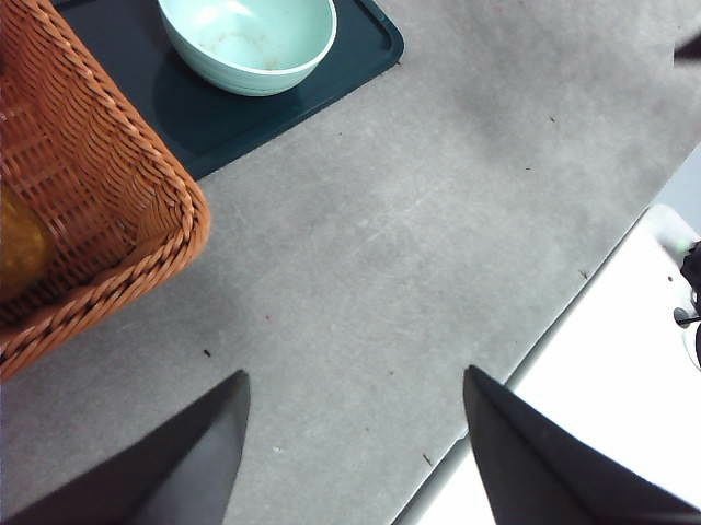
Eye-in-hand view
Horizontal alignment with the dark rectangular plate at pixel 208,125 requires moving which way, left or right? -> left
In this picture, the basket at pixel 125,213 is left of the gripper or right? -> left
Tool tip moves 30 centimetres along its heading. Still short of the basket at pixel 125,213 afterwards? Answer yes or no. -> No
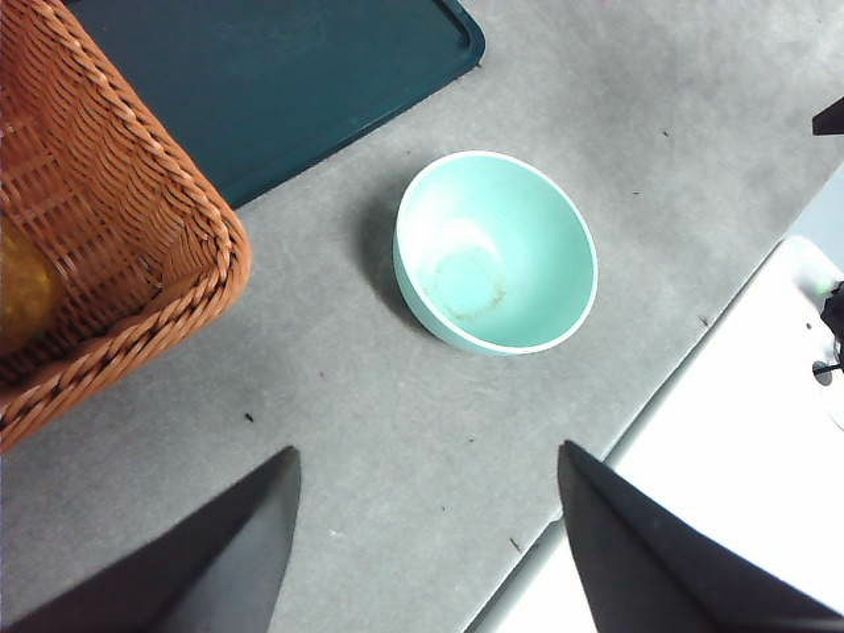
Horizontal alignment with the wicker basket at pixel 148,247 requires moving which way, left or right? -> left
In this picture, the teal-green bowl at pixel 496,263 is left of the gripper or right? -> right
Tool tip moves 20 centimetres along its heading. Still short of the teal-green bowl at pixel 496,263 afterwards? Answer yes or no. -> Yes
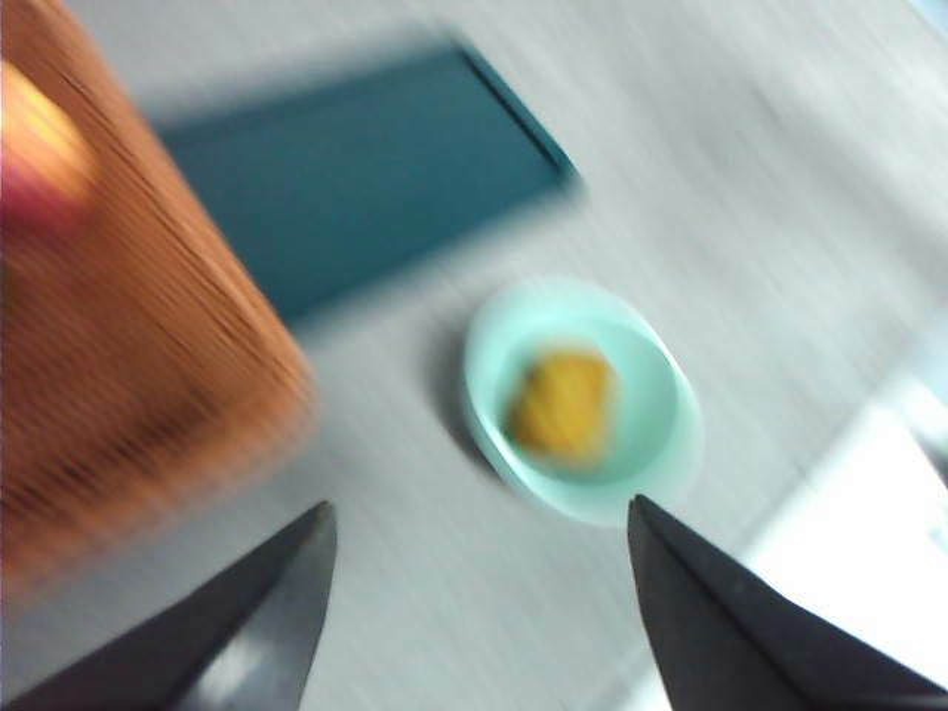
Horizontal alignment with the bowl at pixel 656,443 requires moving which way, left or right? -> right
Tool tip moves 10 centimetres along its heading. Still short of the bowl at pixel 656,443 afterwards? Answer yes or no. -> Yes
